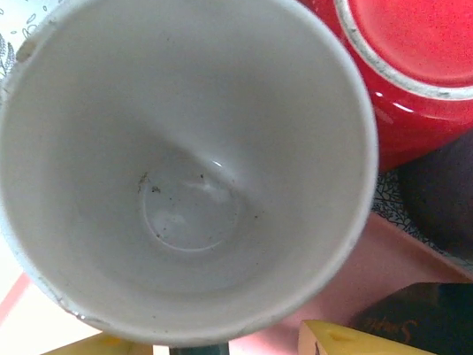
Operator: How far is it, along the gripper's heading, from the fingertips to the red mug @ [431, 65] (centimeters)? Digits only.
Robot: 4.2
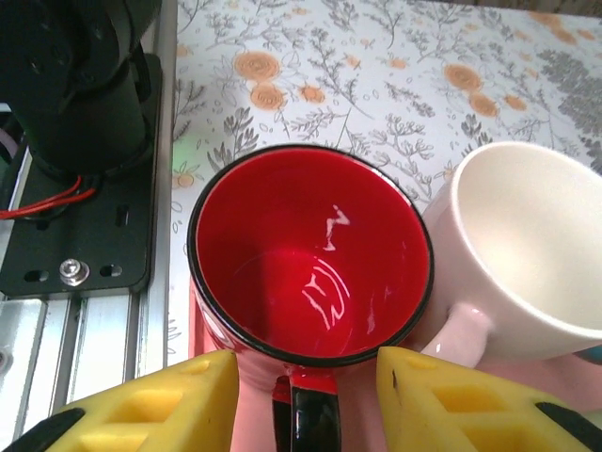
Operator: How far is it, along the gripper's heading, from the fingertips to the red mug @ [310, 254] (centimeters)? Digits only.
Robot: 10.3
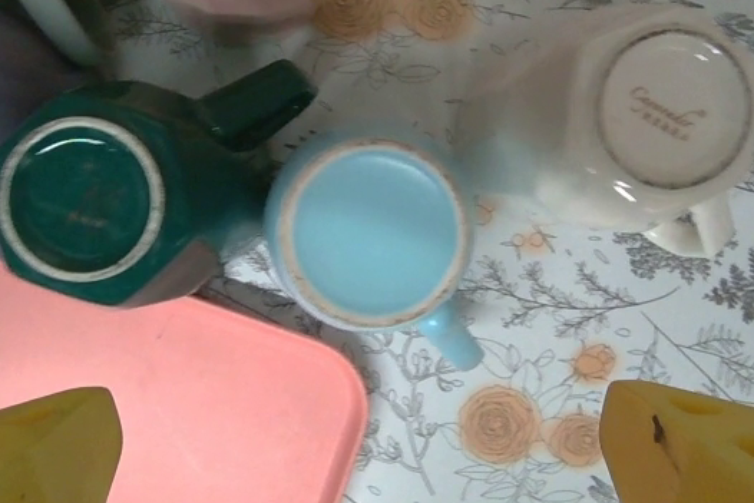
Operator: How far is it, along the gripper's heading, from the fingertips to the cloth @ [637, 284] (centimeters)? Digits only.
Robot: 15.8
